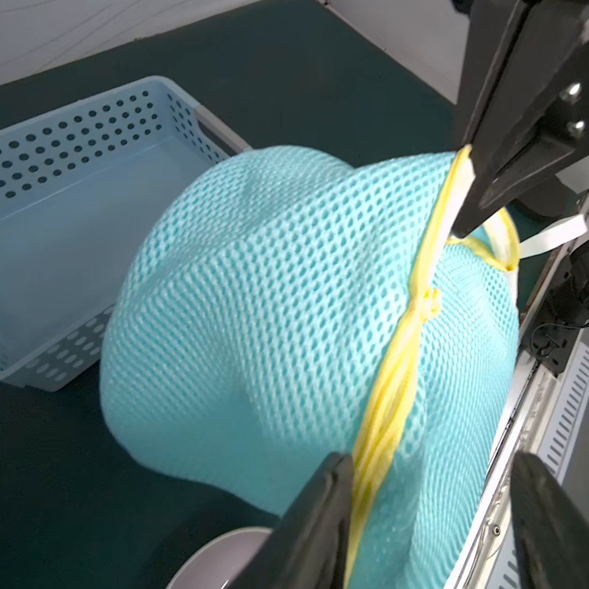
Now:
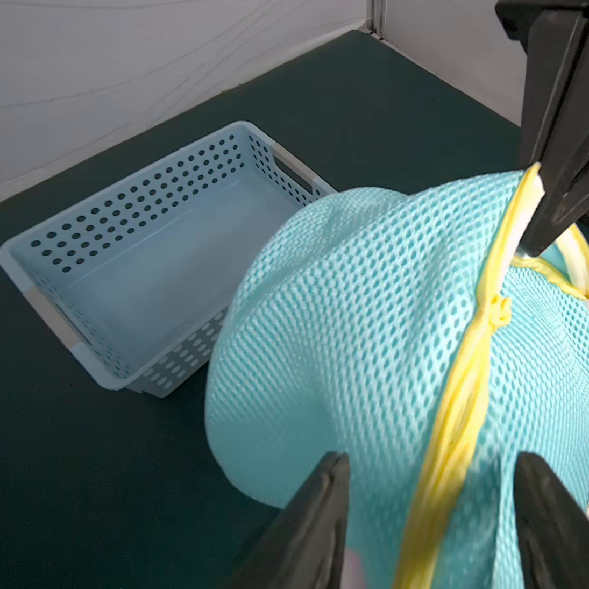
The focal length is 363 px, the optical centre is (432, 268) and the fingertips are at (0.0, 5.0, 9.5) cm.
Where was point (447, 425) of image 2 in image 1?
[377, 412]
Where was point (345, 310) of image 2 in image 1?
[268, 298]
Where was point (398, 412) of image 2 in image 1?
[330, 404]
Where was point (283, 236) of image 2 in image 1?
[189, 202]
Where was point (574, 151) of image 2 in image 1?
[503, 138]
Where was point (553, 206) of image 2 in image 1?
[481, 190]
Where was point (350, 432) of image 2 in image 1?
[278, 424]
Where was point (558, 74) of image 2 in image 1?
[494, 57]
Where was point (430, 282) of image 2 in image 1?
[361, 274]
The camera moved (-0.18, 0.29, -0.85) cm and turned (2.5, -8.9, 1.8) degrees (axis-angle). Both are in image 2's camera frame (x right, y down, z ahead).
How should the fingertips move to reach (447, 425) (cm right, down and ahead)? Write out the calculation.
Match in image 1: (377, 412)
Lens distortion: small
Without the rotation = (377, 412) rotated by (-2.5, 8.9, -1.8) degrees = (438, 430)
Parallax in x = 438 - 447 = -9 px, too small to triangulate
Depth by eye ~ 9.4 cm
Right of the camera ~ 0.4 cm
Down from the camera ~ 3.8 cm
From the fingertips = (right, down, depth) - fingertips = (0.4, 3.8, 9.4) - (0.0, 5.0, 9.5) = (0.4, -1.2, -0.1) cm
Between the fingers? maybe
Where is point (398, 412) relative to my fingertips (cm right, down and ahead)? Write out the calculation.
Match in image 1: (330, 404)
Lens distortion: small
Without the rotation = (330, 404) rotated by (-2.5, 8.9, -1.8) degrees = (392, 420)
Parallax in y = 420 - 412 = 8 px, too small to triangulate
Depth by eye ~ 9.9 cm
Right of the camera ~ -0.9 cm
Down from the camera ~ 3.7 cm
From the fingertips = (right, down, depth) - fingertips = (-0.9, 3.7, 9.9) - (0.0, 5.0, 9.5) = (-0.9, -1.3, 0.4) cm
Between the fingers? maybe
